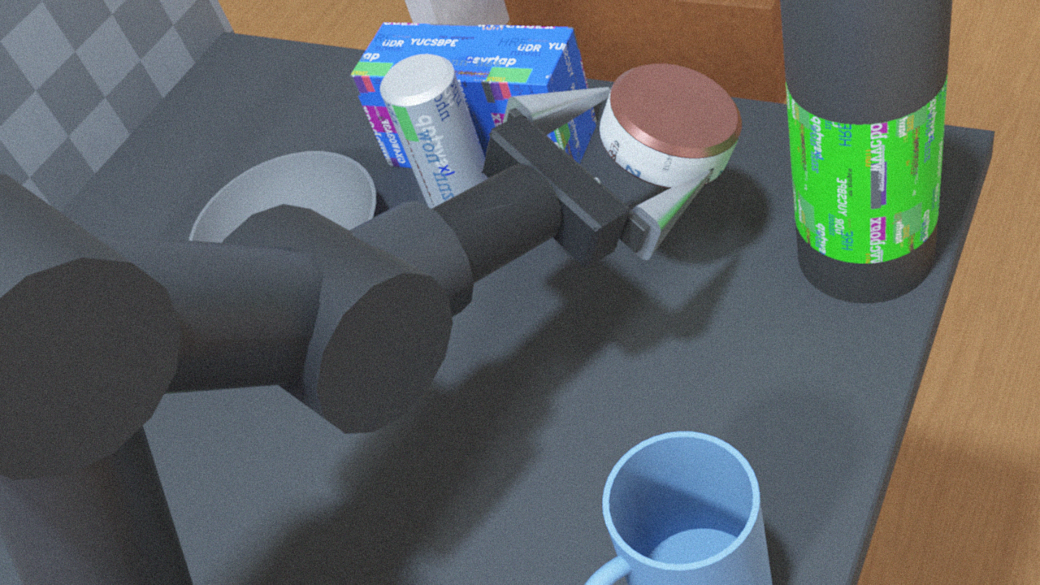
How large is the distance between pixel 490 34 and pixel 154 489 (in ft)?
1.574

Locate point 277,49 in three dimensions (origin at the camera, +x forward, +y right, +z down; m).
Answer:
(1.071, -0.233, -0.234)

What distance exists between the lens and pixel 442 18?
231.5cm

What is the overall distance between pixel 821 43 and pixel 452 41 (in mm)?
344

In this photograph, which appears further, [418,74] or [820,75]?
[418,74]

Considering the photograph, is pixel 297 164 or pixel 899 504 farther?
pixel 899 504

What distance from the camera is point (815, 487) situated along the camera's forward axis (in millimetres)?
646

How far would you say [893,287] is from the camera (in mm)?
709

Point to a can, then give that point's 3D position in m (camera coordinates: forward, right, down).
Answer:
(669, 124), at (0.679, 0.091, -0.102)

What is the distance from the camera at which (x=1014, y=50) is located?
6.954ft

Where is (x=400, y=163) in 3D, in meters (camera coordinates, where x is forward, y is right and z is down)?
(0.912, -0.098, -0.105)

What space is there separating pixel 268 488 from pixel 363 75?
0.317m

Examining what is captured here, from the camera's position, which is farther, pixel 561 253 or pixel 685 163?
pixel 561 253

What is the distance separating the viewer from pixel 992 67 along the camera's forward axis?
6.903 ft

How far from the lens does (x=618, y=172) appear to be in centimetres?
85.3

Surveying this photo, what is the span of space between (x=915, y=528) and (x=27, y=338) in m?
1.423

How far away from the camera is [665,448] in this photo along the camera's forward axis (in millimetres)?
578

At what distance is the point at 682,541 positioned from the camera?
0.639 meters
